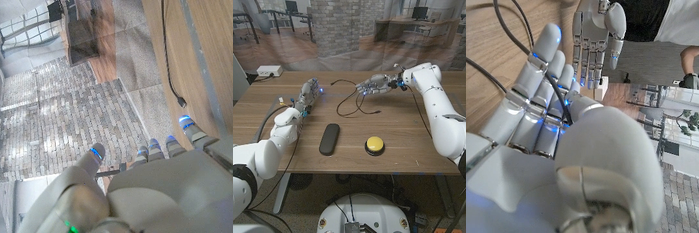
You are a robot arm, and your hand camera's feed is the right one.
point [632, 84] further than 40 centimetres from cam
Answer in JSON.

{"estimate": true}

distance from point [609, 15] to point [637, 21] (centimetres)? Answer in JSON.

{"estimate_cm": 96.5}

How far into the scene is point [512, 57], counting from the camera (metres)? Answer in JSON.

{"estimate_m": 0.240}

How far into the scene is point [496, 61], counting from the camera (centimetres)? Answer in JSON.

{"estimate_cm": 21.2}

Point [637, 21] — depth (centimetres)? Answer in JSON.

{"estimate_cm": 110.6}

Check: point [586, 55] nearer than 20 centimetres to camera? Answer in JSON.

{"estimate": false}

